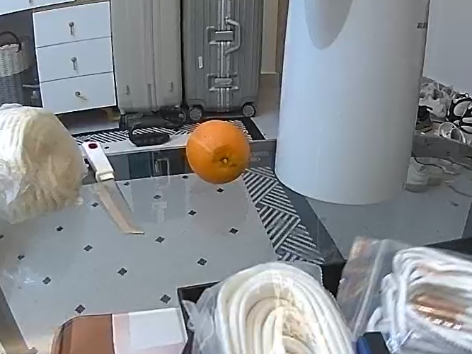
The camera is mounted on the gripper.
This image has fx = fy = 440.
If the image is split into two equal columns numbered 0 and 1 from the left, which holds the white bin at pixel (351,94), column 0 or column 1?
column 1
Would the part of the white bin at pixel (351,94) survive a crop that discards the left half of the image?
yes
